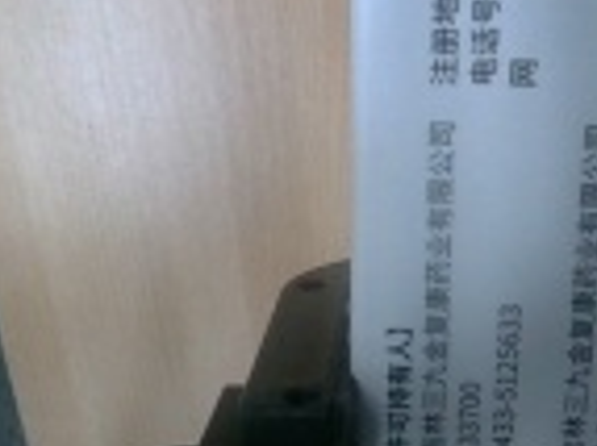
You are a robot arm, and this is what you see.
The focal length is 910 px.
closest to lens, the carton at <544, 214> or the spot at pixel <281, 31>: The carton at <544, 214>.
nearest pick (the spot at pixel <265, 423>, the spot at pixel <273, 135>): The spot at pixel <265, 423>.
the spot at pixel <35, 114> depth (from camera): 27.7 cm.
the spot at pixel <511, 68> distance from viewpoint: 7.0 cm.
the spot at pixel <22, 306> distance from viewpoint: 29.4 cm.
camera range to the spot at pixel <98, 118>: 27.6 cm.
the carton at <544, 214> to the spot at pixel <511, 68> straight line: 1.2 cm.
